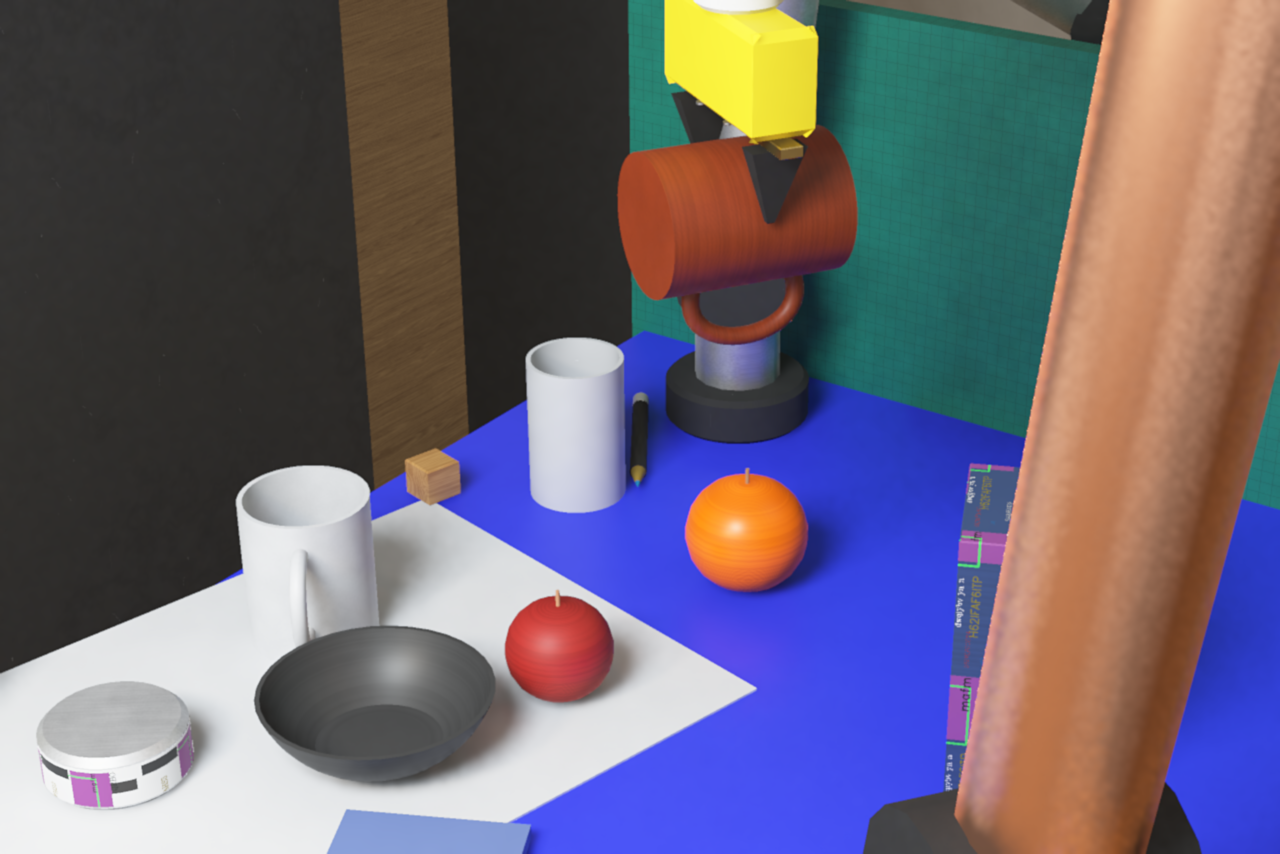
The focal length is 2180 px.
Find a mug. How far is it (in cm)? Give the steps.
Pixel: (576, 424)
Edge pixels: (574, 338), (577, 512)
Apparent size = √((577 − 574)² + (512 − 338)²) = 174 px
Real size ≈ 12.3 cm
Depth = focal length × real size ÷ apparent size = 2180 × 12.3 ÷ 174 = 154.1 cm
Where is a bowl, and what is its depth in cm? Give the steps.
Pixel: (375, 701)
Edge pixels: (255, 710), (493, 697)
Apparent size = √((493 − 255)² + (710 − 697)²) = 238 px
Real size ≈ 13.5 cm
Depth = focal length × real size ÷ apparent size = 2180 × 13.5 ÷ 238 = 123.7 cm
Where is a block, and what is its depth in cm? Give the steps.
Pixel: (432, 476)
Edge pixels: (407, 486), (458, 466)
Apparent size = √((458 − 407)² + (486 − 466)²) = 55 px
Real size ≈ 3.9 cm
Depth = focal length × real size ÷ apparent size = 2180 × 3.9 ÷ 55 = 154.6 cm
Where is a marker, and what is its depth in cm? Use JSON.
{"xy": [639, 437], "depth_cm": 159.5}
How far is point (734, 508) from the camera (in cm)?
138.6
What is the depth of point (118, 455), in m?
1.80
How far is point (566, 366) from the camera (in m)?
1.54
